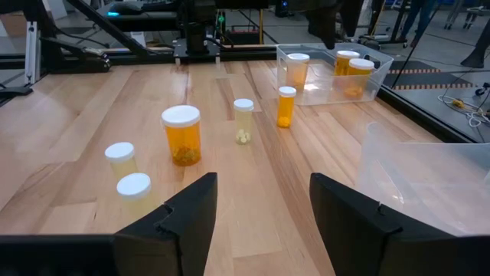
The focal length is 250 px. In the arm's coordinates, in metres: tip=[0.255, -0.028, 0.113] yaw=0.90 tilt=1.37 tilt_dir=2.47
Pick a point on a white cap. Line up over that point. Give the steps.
White cap: pixel (181, 116)
Going straight down, the gripper lands: below the image
Error right in the image ≈ -0.085 m
Error up in the image ≈ 0.185 m
Image right, in the arm's axes = (cos(yaw), sin(yaw)) = (cos(0.90), sin(0.90)) = (0.622, 0.783)
Image up, in the arm's axes = (-sin(yaw), cos(yaw)) = (-0.783, 0.622)
Move = error right × image right + error up × image up = -0.085 × (0.622, 0.783) + 0.185 × (-0.783, 0.622) = (-0.198, 0.049) m
New position = tip + move = (0.255, -0.028) + (-0.198, 0.049) = (0.057, 0.021) m
Distance to move = √((-0.198)² + 0.049²) = 0.204 m
Already lined up (within 0.02 m)? 0.204 ≥ 0.02, so no
